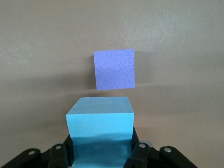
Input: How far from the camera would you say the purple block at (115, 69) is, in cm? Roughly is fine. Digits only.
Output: 20
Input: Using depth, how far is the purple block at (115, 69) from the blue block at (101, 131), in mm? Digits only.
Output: 105
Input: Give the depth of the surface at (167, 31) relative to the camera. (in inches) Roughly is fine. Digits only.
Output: 10
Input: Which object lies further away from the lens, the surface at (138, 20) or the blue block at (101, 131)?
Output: surface at (138, 20)
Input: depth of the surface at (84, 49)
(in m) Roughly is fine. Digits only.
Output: 0.25
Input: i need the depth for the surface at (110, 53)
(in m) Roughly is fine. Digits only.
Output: 0.20
